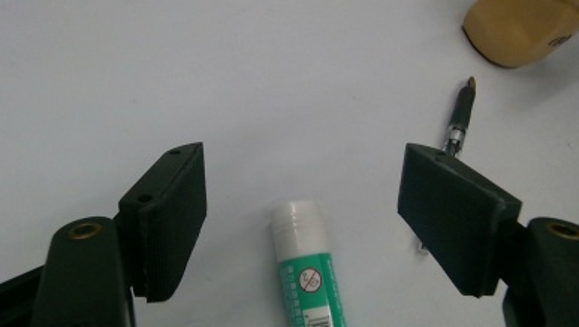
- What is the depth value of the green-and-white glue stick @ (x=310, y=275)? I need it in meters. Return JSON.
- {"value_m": 0.140}
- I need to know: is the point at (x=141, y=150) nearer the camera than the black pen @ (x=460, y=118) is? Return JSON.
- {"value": true}
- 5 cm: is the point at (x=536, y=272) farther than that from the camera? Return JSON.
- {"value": true}
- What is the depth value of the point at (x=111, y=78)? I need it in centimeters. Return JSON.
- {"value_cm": 18.2}
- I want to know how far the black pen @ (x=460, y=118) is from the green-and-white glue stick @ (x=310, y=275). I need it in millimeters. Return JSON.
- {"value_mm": 156}
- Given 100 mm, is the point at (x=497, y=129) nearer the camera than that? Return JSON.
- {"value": false}
